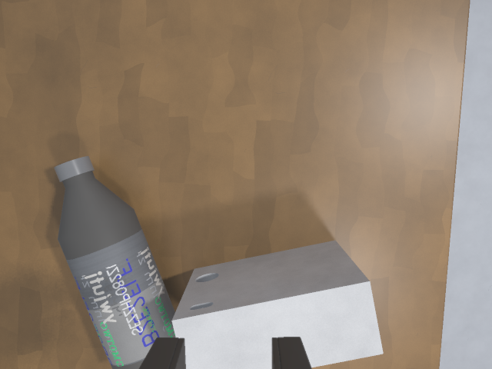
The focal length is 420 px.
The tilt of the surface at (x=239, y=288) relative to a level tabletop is 90°.
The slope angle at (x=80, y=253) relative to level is 14°.
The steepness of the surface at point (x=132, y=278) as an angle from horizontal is 39°.
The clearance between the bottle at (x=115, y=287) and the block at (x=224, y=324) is 1.7 cm.
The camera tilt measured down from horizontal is 84°.
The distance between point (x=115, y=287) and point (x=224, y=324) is 10.4 cm.
